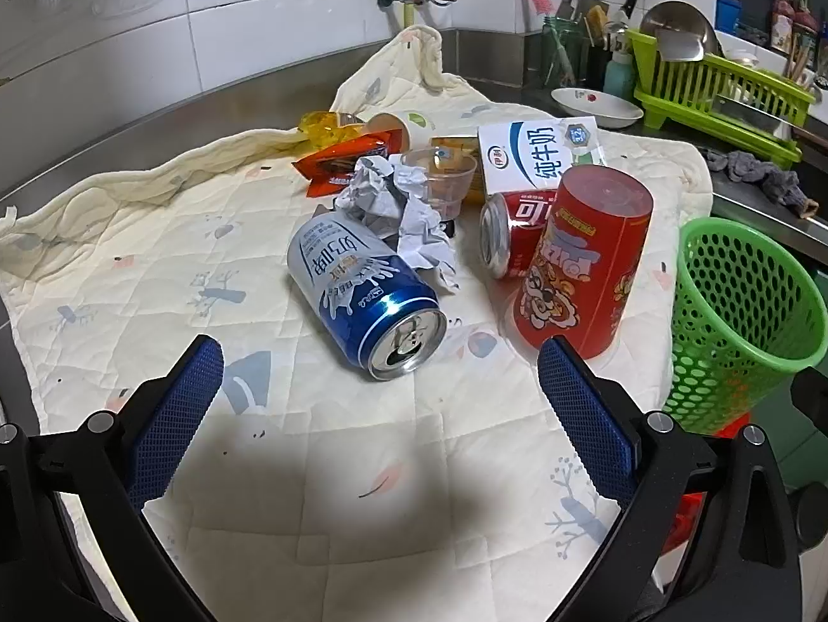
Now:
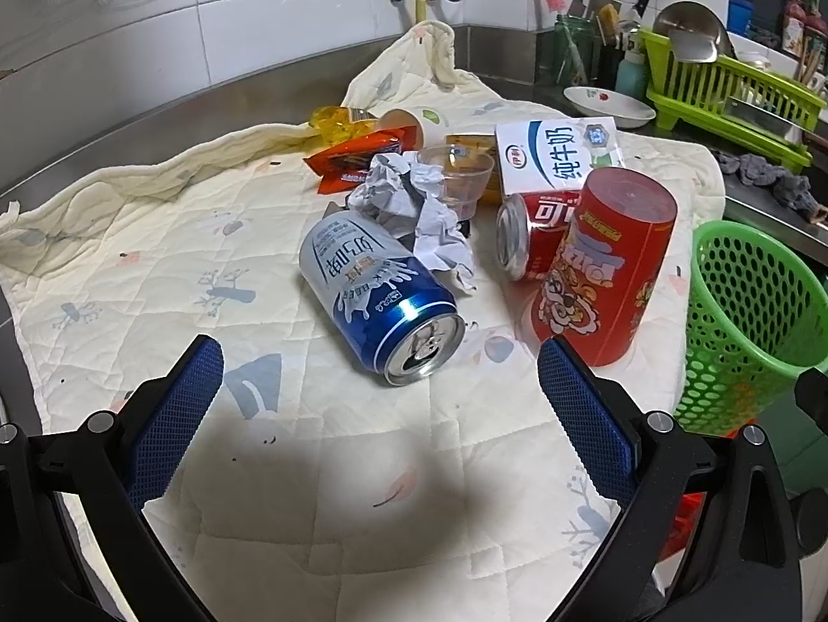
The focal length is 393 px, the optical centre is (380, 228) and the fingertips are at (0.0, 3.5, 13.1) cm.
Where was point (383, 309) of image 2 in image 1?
[365, 305]
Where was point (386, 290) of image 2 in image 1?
[369, 286]
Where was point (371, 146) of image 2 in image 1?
[358, 149]
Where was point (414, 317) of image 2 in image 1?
[396, 312]
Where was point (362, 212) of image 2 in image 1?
[349, 213]
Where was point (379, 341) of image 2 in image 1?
[362, 336]
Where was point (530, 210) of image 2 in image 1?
[511, 209]
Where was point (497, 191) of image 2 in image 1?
[480, 191]
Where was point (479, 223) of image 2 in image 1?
[464, 222]
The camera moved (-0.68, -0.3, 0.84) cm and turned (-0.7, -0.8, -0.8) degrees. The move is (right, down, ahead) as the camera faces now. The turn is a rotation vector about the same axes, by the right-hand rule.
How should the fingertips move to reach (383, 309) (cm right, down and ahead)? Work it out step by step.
Same point in image 1: (365, 305)
Lens distortion: too large to triangulate
Estimated depth ≈ 20.1 cm
Right of the camera = (x - centre x) · depth / focal length = (383 - 380) · 20.1 / 393 = 0.2 cm
Down from the camera = (y - centre y) · depth / focal length = (309 - 228) · 20.1 / 393 = 4.1 cm
Offset = (right, down, depth) - fingertips = (0.2, 4.1, 20.1) - (0.0, 3.5, 13.1) = (0.2, 0.6, 7.0) cm
Would closing now pinch that exact spot? no
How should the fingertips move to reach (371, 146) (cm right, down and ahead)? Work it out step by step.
Same point in image 1: (358, 149)
Lens distortion: small
Without the rotation = (358, 149) rotated by (0.7, 0.8, 0.8) degrees = (365, 144)
Parallax in x = 365 - 371 = -6 px, too small to triangulate
Estimated depth ≈ 37.1 cm
Right of the camera ≈ -0.9 cm
Down from the camera ≈ -7.9 cm
Offset = (right, down, depth) - fingertips = (-0.9, -7.9, 37.1) - (0.0, 3.5, 13.1) = (-0.9, -11.4, 24.0) cm
Would closing now pinch that exact spot? no
